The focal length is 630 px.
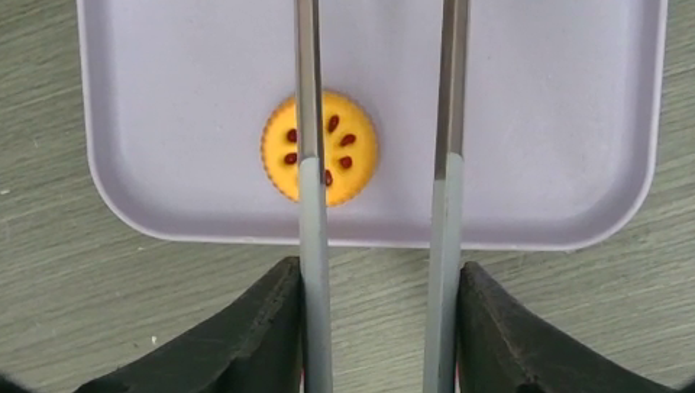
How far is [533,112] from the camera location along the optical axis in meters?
0.24

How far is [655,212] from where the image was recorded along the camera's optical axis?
24.2cm

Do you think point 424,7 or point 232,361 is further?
point 424,7

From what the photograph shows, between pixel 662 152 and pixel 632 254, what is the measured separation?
0.139ft

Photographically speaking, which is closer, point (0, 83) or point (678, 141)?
point (678, 141)

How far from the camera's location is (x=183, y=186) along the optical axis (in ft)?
0.87

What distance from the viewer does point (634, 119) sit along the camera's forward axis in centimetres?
23.3

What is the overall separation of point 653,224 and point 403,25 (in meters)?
0.13

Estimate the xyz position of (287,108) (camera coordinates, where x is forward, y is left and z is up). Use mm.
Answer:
(246, 23, 34)

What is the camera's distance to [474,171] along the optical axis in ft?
0.81

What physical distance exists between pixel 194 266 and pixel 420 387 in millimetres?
111

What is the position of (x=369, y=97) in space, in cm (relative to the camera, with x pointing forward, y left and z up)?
(24.8, -0.9, 3.9)

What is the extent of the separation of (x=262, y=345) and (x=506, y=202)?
17.2cm

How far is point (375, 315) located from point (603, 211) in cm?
10.3

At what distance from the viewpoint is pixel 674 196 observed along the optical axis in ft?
0.79

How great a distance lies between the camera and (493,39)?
23.8 centimetres

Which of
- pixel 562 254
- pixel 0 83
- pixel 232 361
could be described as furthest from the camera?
pixel 0 83

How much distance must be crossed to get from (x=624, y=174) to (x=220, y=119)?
0.16 metres

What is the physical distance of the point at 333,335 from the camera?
271mm

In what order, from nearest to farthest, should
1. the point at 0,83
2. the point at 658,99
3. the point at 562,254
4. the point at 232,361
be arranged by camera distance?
1. the point at 232,361
2. the point at 658,99
3. the point at 562,254
4. the point at 0,83

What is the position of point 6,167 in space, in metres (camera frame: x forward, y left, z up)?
(0.280, 0.146, 0.012)

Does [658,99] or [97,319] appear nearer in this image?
[658,99]

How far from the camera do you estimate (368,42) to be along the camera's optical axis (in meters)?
0.24
